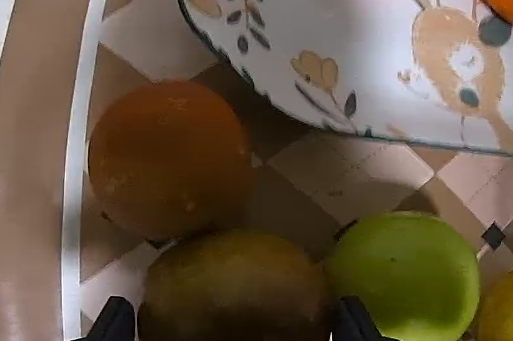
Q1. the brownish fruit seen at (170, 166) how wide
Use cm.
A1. 5.2 cm

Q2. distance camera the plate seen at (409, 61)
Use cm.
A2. 16.1 cm

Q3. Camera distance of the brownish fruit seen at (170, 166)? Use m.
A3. 0.108 m

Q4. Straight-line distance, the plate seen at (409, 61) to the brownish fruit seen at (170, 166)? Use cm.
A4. 12.7 cm

